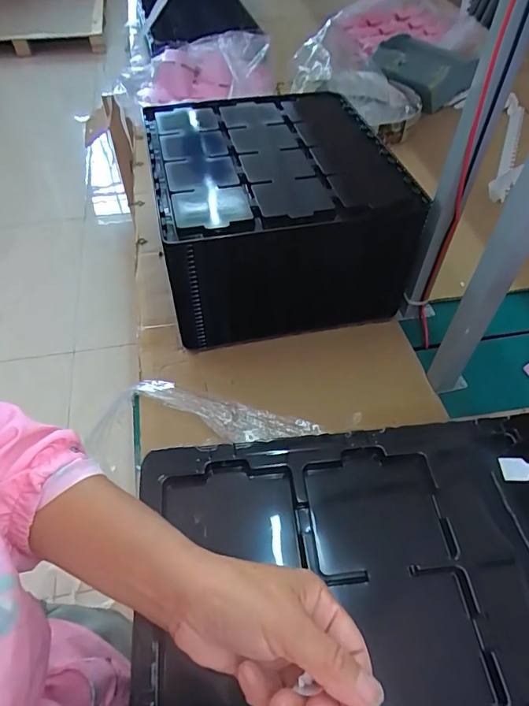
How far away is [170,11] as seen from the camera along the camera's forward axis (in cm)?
168.7

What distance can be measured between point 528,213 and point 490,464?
0.812ft

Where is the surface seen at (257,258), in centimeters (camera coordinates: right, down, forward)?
(-0.8, -12.0, 58.3)

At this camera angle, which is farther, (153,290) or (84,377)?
(84,377)

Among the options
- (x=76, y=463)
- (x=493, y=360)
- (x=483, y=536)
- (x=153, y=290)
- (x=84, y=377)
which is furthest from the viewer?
(x=84, y=377)

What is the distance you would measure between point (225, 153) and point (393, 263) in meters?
0.296

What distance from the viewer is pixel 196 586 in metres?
0.239

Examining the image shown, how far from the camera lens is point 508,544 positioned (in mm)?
331

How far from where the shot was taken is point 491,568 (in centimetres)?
32.4

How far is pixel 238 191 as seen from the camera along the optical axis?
2.084ft

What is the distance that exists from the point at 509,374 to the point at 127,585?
0.620 metres

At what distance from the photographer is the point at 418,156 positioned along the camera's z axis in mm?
1178

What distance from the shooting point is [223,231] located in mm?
543

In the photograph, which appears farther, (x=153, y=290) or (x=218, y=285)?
(x=153, y=290)

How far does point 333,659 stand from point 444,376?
494 mm

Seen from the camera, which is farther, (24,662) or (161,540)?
(161,540)

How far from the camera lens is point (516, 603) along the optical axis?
31.3 cm

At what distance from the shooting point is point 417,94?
120.6 cm

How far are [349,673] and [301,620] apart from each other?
0.103 feet

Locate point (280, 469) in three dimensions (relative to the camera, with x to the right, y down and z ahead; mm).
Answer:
(12, 89, 354)

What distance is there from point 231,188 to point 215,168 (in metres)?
0.052

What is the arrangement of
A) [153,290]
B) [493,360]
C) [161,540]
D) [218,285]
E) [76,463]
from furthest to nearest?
[153,290] > [493,360] > [218,285] > [76,463] > [161,540]

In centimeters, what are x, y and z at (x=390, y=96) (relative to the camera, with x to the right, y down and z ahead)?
(32.9, -67.1, 121.2)
